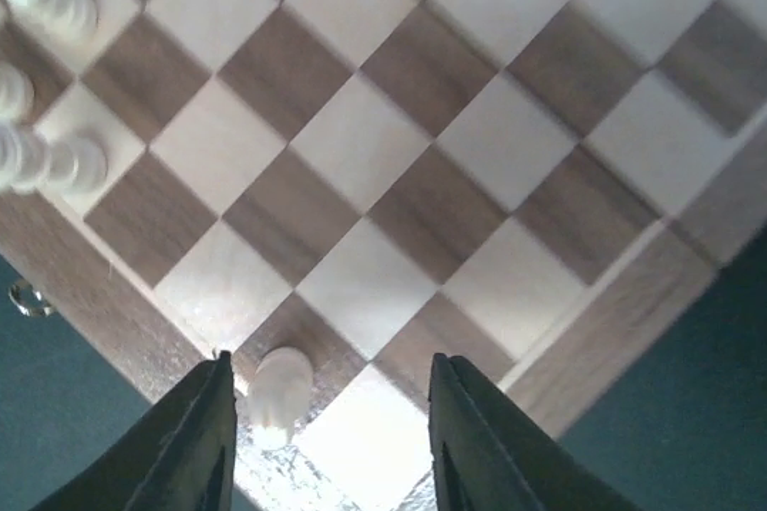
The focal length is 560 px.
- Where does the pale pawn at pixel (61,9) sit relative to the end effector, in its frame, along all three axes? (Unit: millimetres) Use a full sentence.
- The end effector reaches the pale pawn at pixel (61,9) with its fingertips after moving 81 mm to the left, 49 mm up and 100 mm forward.
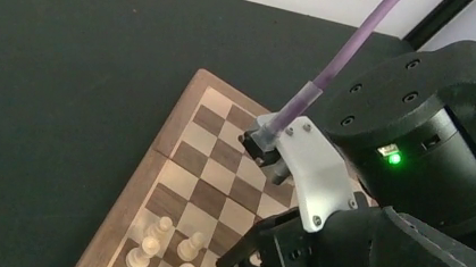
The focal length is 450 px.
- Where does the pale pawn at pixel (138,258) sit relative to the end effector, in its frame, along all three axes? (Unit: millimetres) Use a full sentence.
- The end effector reaches the pale pawn at pixel (138,258) with its fingertips after moving 28 mm to the left, 176 mm down and 157 mm forward.
